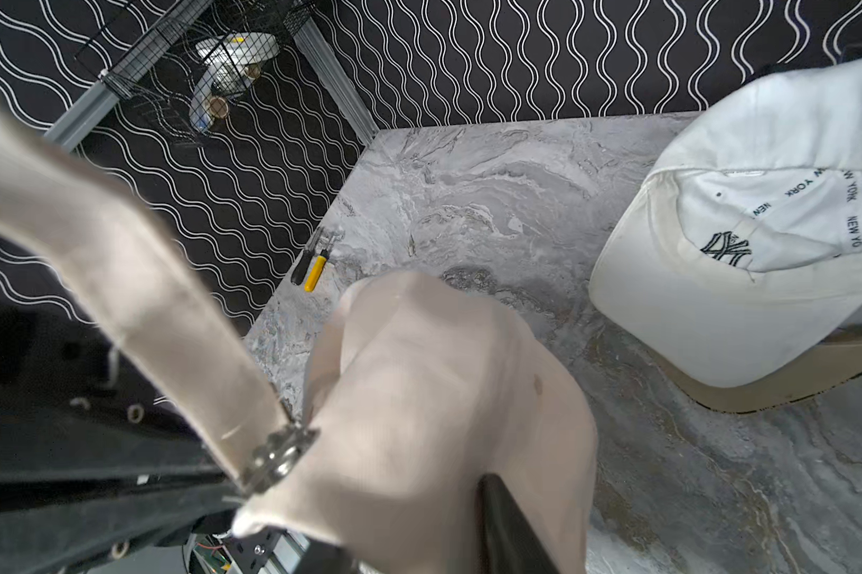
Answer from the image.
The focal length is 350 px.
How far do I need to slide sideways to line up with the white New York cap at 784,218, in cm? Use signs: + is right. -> 30.3
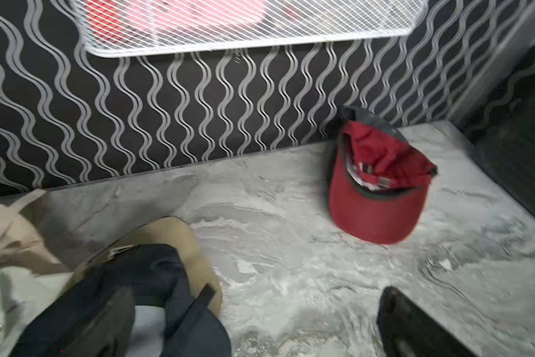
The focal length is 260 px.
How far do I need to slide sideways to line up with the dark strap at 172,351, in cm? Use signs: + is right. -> -8.5
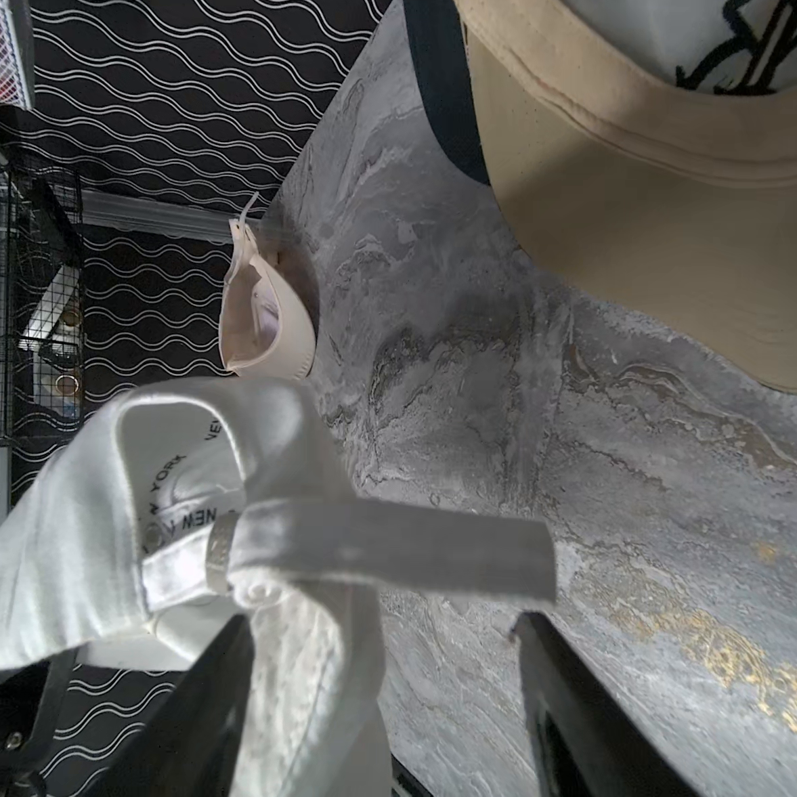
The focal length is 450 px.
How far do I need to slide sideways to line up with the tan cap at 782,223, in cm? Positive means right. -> 13.3
